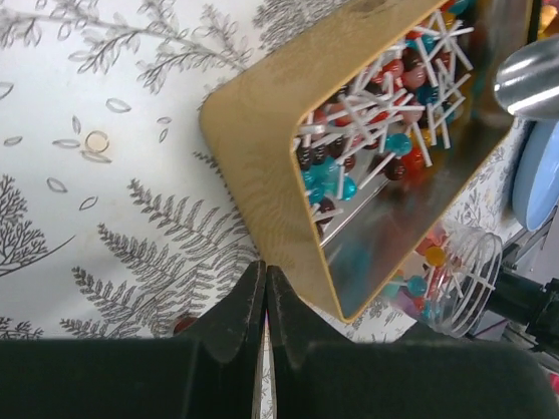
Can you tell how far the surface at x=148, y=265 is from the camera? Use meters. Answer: 0.160
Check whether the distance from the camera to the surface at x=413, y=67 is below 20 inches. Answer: Yep
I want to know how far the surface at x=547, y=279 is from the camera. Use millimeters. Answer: 778
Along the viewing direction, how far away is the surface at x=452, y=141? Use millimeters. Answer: 272
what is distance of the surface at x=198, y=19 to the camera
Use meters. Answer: 0.143
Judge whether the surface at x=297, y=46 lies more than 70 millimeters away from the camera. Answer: Yep
